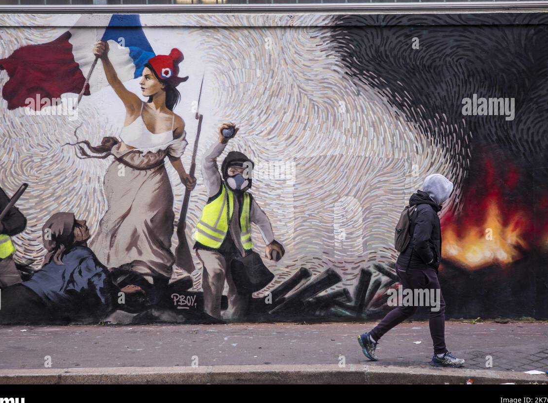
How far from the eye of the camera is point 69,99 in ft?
24.2

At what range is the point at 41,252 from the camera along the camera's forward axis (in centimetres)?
741

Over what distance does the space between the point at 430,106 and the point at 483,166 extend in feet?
3.28

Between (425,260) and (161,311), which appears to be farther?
(161,311)

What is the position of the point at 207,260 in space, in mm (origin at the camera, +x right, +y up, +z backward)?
(-836, -739, -7460)

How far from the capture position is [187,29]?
7.39 meters

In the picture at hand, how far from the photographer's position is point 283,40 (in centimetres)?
741

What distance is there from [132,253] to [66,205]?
1.01 m

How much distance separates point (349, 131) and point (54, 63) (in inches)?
149

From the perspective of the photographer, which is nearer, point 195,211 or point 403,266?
point 403,266

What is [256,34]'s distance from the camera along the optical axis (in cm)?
740

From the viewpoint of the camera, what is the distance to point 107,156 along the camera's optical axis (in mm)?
7387

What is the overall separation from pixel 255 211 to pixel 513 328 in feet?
11.2

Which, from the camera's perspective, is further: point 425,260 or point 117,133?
point 117,133

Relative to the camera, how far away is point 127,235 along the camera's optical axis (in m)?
7.42

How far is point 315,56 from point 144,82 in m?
2.17

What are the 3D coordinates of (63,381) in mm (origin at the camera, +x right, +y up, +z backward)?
(-1922, -1642, -5419)

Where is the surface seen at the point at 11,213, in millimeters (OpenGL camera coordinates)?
(-3293, -153, -7401)

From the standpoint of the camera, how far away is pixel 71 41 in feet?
24.1

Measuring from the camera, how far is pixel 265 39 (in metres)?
7.40

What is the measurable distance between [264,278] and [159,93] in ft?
8.77
